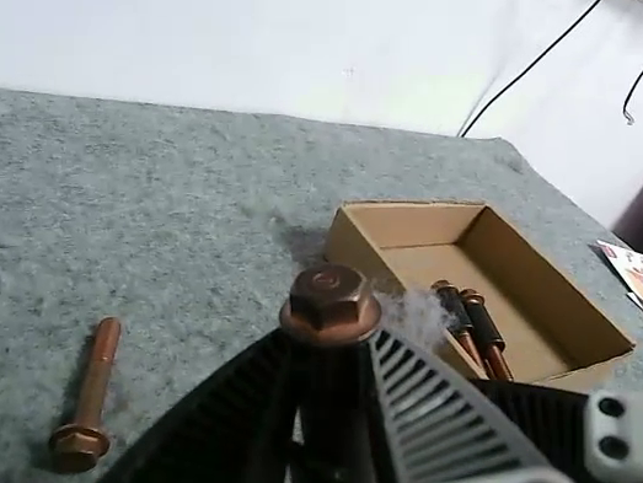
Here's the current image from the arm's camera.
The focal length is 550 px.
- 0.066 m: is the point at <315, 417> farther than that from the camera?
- yes
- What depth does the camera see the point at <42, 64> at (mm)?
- ~468 mm
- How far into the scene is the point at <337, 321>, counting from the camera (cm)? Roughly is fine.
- ~12 cm
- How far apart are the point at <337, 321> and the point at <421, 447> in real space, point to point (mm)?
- ~36 mm
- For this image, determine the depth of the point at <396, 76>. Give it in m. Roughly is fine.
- ~0.65 m
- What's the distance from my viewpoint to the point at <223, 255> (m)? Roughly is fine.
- ~0.39 m
